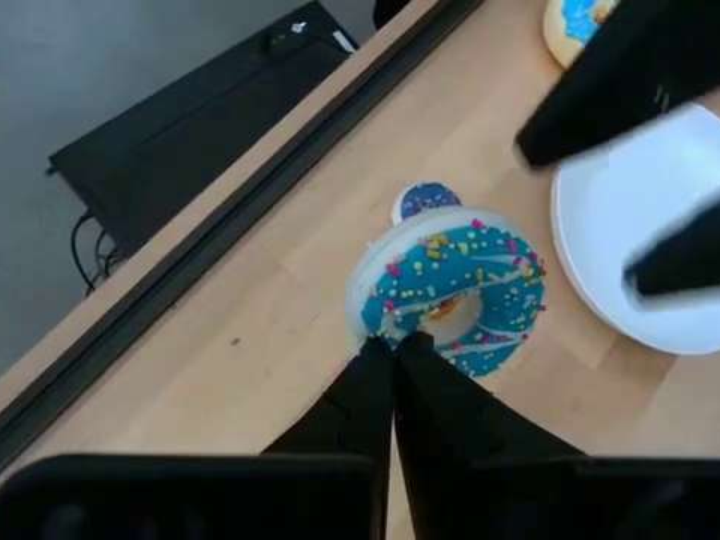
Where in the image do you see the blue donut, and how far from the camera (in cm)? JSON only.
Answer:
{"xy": [455, 293], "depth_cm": 10.8}

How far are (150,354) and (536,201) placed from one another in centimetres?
28.2

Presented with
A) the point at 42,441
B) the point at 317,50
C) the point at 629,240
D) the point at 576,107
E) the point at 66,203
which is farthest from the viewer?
the point at 66,203

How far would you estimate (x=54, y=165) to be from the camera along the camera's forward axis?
0.615m

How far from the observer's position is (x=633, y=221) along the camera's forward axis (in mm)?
369

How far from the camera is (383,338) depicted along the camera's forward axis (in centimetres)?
10.5

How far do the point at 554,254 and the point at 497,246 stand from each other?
0.888 feet

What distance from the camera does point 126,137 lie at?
639mm

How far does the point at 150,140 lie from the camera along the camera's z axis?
0.645 metres

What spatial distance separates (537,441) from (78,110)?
1272 mm

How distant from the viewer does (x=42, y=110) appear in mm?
1062

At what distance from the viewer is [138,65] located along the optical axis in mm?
1133

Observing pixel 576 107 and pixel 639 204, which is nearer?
pixel 576 107

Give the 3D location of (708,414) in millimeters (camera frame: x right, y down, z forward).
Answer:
(259, 108, 361)

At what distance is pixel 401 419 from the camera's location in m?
0.091

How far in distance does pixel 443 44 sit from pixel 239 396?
0.949 ft

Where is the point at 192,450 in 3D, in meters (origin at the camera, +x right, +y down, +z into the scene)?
(-0.097, 0.105, 0.277)

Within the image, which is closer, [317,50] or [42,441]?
[42,441]
